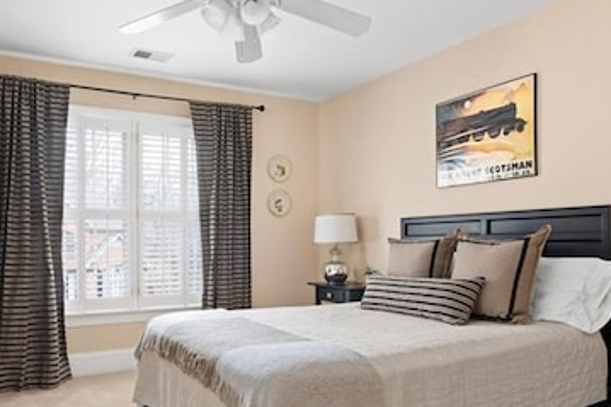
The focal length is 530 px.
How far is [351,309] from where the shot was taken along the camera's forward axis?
11.0 feet

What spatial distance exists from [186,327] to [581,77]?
2.67 m

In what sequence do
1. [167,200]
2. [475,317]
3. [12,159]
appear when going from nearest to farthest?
[475,317]
[12,159]
[167,200]

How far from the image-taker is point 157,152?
474 cm

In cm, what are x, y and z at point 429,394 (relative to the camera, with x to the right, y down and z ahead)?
(50, 78, 213)

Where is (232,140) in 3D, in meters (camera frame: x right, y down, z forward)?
(-0.70, -0.58, 4.98)

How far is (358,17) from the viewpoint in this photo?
2.71 metres

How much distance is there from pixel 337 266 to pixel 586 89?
7.79 ft

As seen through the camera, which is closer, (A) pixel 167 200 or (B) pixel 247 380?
(B) pixel 247 380

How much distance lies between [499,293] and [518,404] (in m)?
0.63

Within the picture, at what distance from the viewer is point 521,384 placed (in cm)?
247

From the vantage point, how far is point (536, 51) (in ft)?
11.6

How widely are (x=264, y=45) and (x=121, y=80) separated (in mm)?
1383

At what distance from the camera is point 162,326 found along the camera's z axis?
280cm

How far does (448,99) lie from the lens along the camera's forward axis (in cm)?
413

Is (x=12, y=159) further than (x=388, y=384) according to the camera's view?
Yes

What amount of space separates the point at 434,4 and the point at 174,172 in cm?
259

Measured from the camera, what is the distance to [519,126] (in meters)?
3.60

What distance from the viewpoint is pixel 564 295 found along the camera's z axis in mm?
3003

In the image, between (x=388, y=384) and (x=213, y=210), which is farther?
(x=213, y=210)

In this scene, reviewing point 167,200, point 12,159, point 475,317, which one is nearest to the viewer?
point 475,317

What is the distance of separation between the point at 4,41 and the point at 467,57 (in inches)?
133

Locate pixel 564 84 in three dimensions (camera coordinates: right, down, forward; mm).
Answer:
(1536, -698, 3377)
